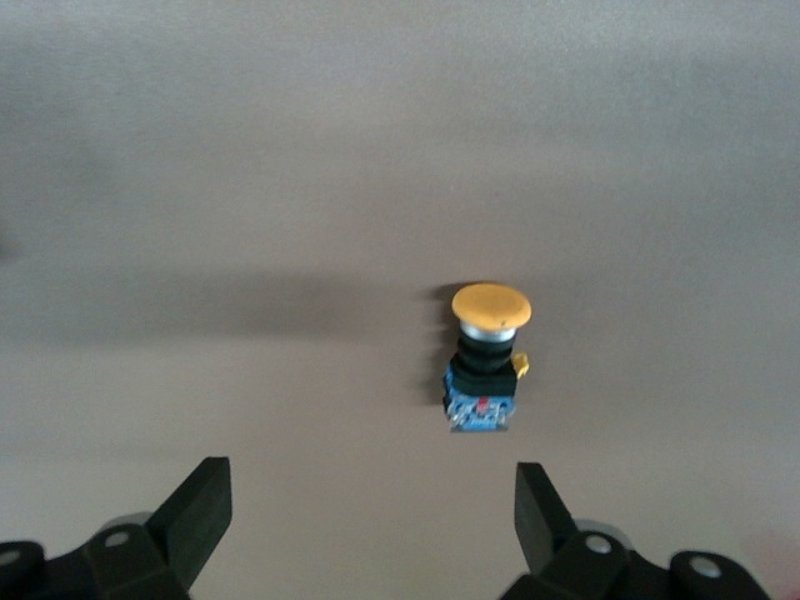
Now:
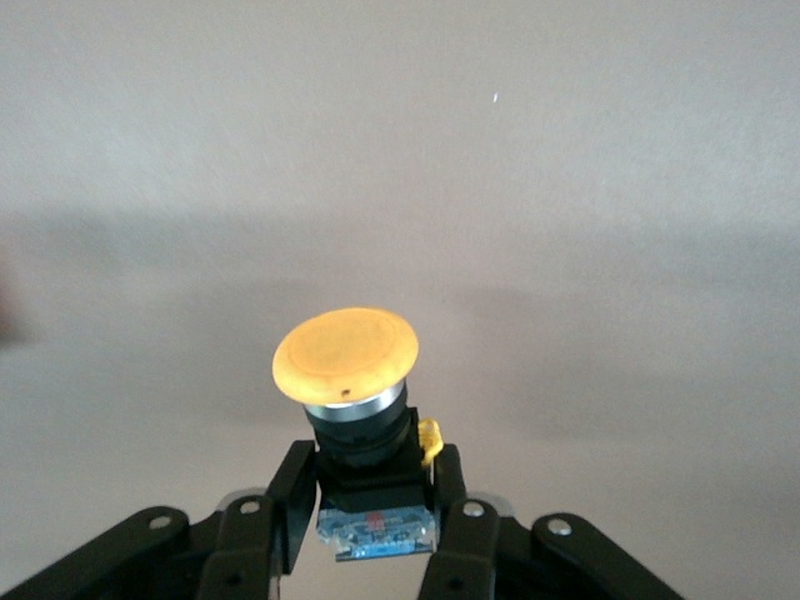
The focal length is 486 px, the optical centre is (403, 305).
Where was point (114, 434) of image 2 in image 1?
[131, 354]
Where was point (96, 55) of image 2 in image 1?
out of view
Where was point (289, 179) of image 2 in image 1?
[319, 50]
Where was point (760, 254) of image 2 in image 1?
out of view
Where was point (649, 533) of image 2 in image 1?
[669, 409]
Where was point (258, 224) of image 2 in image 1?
[282, 109]
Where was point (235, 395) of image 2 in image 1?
[266, 307]
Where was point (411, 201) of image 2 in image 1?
[468, 80]
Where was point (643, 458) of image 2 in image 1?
[676, 345]
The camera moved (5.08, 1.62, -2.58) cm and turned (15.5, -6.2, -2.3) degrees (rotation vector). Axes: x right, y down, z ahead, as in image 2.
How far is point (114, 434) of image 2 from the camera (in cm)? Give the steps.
Same point in image 1: (131, 354)
Lens distortion: small
Corrected for the turn = (131, 354) rotated by (-15.5, 6.2, 2.3) degrees = (178, 477)
Shift in x = 178 - 114 = 64 px
Pixels from centre = 178 - 403 = -225 px
Depth = (focal length * move right - pixels from centre * move ahead) / shift = (486 * 5.08 - (-225) * (-2.58)) / 64 = (2468.88 - 580.5) / 64 = 1888.38 / 64 = 29.5 cm
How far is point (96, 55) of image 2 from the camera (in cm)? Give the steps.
Same point in image 1: out of view, so can't triangulate
Depth ≈ 24.5 cm
